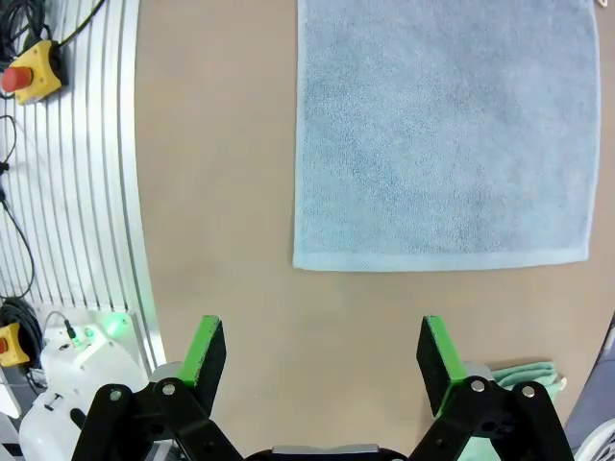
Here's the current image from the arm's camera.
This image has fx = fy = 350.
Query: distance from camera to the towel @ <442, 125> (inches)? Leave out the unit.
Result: 11.4
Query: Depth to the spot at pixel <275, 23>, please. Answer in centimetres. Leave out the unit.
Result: 26.7
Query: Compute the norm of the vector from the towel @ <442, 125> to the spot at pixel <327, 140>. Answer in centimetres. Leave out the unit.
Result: 10.7
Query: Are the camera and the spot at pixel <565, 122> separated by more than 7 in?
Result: Yes.
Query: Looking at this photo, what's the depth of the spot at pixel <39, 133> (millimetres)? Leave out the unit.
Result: 429
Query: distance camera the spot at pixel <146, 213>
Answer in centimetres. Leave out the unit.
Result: 32.0
